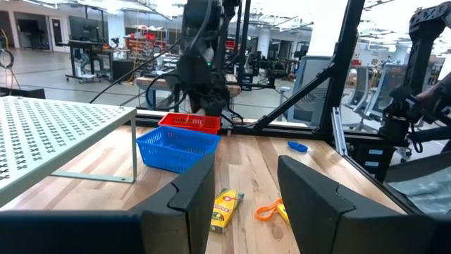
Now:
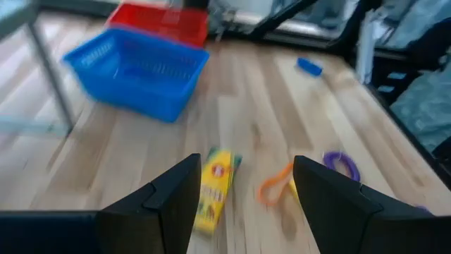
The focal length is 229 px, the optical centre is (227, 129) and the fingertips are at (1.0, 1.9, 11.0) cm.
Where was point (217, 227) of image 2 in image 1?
[226, 226]
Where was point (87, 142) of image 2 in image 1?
[144, 186]
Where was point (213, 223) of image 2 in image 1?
[224, 223]
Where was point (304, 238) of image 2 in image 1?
[289, 240]
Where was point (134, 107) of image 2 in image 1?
[172, 170]
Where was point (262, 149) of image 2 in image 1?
[259, 192]
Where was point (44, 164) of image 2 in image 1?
[119, 197]
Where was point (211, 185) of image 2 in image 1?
[222, 204]
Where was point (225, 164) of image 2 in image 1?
[231, 196]
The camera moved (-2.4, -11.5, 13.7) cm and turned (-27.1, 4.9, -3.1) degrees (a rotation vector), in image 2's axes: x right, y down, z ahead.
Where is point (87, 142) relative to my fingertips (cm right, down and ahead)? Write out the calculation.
Same point in image 1: (144, 186)
Lens distortion: small
Corrected for the turn = (144, 186) rotated by (27.1, -4.9, 3.1) degrees = (121, 70)
Shift in y = 70 − 142 = -72 px
Pixels from centre = 70 − 129 = -59 px
Depth = (focal length × move down − pixels from centre × move ahead) / shift = (229 × (-11.5) − (-59) × 13.7) / (-72) = (-2633.5 − (-808.3)) / (-72) = -1825.2 / (-72) = 25.4 cm
Right of the camera = (x − centre x) × depth / focal length = (87 − 227) × 25.4 / 229 = -15.5 cm
Down from the camera = (y − centre y) × depth / focal length = (142 − 129) × 25.4 / 229 = 1.4 cm
From the fingertips = (right, down, depth) − fingertips = (-15.5, 1.4, 25.4) − (1.0, 1.9, 11.0) = (-16.5, -0.5, 14.4) cm
Between the fingers? no
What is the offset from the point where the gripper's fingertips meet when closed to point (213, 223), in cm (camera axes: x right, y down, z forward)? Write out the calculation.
Same point in image 1: (224, 223)
Lens distortion: small
Corrected for the turn = (224, 223) rotated by (27.1, -4.9, 3.1) degrees = (203, 109)
Shift in y = 109 − 223 = -114 px
Pixels from centre = 109 − 129 = -20 px
Depth = (focal length × move down − pixels from centre × move ahead) / shift = (229 × (-11.5) − (-20) × 13.7) / (-114) = (-2633.5 − (-274)) / (-114) = -2359.5 / (-114) = 20.7 cm
Right of the camera = (x − centre x) × depth / focal length = (213 − 227) × 20.7 / 229 = -1.3 cm
Down from the camera = (y − centre y) × depth / focal length = (223 − 129) × 20.7 / 229 = 8.5 cm
From the fingertips = (right, down, depth) − fingertips = (-1.3, 8.5, 20.7) − (1.0, 1.9, 11.0) = (-2.3, 6.6, 9.7) cm
Between the fingers? no
